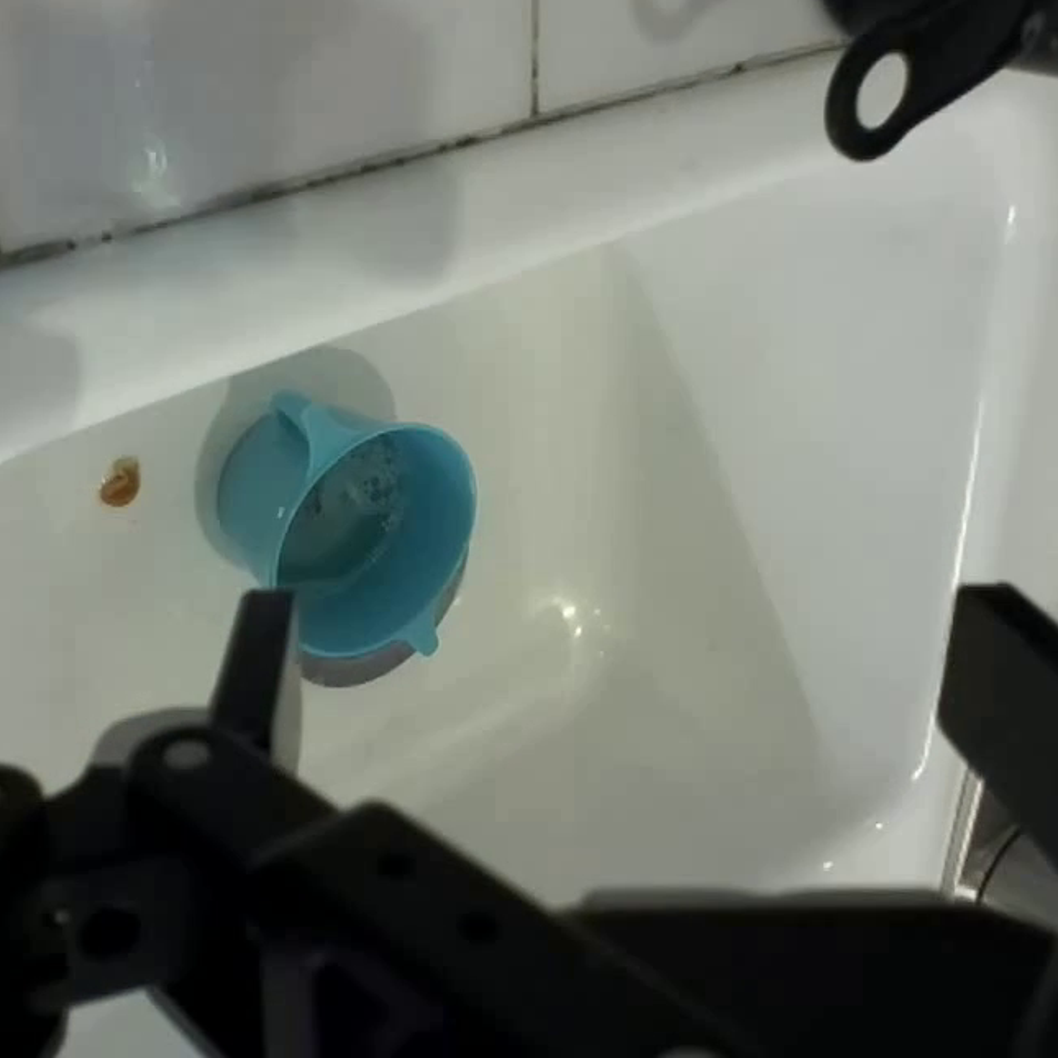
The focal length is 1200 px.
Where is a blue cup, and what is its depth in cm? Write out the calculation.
Location: (425, 533)
Opposite edges: (207, 511), (461, 577)
Size in the image = sqrt((461 - 207)^2 + (577 - 511)^2) = 262 px
Physical size: about 10.6 cm
Distance = focal length * physical size / size in the image = 1200 * 10.6 / 262 = 48.5 cm
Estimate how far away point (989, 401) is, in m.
0.45
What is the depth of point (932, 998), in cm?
8.6
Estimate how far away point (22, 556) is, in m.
0.44
